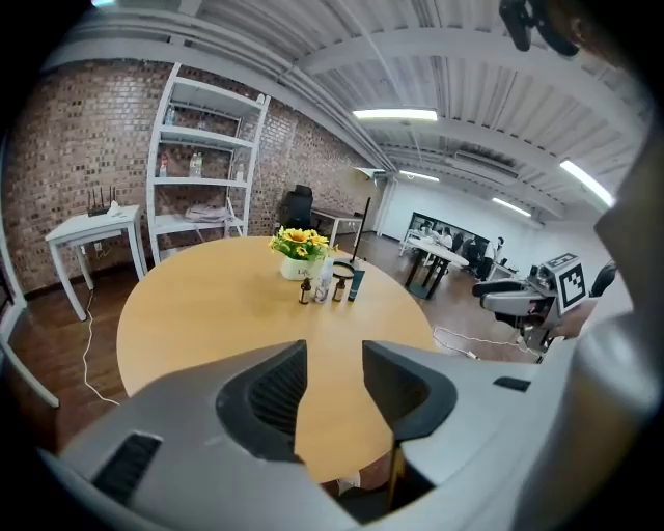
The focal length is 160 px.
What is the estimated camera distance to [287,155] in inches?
89.04

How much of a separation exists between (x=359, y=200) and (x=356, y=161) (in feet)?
3.98

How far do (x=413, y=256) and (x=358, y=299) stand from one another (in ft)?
14.69

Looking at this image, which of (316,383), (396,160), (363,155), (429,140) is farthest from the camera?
(396,160)

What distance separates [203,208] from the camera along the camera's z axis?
1.28m

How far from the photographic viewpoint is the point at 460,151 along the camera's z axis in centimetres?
229.7

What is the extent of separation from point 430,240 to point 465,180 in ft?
10.79

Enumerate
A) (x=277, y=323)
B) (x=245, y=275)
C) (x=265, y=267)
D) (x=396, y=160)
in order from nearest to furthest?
(x=277, y=323) → (x=245, y=275) → (x=265, y=267) → (x=396, y=160)

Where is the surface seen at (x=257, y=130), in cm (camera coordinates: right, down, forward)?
(-80.1, -134.9, 123.8)

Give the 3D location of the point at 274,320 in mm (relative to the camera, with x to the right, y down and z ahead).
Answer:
(-152, 152, 361)

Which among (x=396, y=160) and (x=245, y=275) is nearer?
(x=245, y=275)

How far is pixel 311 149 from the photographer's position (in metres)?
2.57

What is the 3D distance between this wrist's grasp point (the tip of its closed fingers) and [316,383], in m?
0.23

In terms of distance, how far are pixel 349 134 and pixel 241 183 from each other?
9.577 ft

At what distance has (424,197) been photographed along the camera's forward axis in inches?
185.70

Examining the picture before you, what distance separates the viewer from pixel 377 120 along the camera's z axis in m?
2.42

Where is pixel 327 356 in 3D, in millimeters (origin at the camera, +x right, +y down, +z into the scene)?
(-17, 209, 308)

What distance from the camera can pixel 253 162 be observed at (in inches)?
54.61

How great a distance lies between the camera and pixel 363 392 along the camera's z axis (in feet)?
0.81

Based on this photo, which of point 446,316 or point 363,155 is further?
point 363,155

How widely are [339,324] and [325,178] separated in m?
3.39

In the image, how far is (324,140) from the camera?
2.68 meters

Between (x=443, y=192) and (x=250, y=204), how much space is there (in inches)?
215.13

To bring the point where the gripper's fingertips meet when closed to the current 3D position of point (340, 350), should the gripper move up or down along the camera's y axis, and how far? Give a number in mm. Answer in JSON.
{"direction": "down", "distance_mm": 154}

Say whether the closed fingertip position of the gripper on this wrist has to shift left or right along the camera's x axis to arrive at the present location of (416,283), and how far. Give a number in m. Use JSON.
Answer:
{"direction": "right", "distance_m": 1.469}

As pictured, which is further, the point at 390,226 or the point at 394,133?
the point at 390,226

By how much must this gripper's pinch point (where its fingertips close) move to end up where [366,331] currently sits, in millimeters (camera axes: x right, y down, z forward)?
(78, 142, 293)
